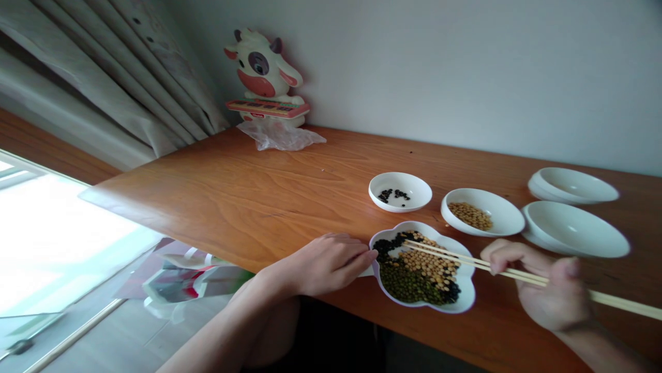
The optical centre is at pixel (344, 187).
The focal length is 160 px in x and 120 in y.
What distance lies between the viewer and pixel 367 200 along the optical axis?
0.35 metres

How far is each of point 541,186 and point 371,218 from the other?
36.7cm

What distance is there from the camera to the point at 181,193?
1.198 feet

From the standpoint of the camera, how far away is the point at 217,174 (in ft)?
1.35

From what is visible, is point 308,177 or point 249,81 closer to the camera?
point 308,177

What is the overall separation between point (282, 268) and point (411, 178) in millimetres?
295

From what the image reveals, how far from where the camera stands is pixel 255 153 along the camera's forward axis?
1.611ft

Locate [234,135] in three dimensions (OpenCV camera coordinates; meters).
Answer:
(-0.395, -0.249, 0.578)

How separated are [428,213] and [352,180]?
0.19 m

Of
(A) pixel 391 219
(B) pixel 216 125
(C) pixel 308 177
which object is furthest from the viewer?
(B) pixel 216 125

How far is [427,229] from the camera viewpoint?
26.9 centimetres

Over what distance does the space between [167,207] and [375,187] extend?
0.44 m

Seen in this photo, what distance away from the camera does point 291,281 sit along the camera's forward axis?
0.18m

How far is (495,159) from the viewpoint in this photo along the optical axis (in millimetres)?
461

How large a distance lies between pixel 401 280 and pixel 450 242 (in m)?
0.11

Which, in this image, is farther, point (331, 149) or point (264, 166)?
point (331, 149)

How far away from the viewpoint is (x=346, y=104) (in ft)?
1.74

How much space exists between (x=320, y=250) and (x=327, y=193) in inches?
7.15

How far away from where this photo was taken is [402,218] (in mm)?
322

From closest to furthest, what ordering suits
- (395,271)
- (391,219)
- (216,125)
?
1. (395,271)
2. (391,219)
3. (216,125)

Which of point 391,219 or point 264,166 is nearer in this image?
point 391,219

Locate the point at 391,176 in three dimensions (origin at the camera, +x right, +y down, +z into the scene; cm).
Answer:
(10.1, -3.2, 34.2)

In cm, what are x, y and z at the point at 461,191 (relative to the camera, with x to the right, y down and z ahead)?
(22.1, 1.0, 30.1)
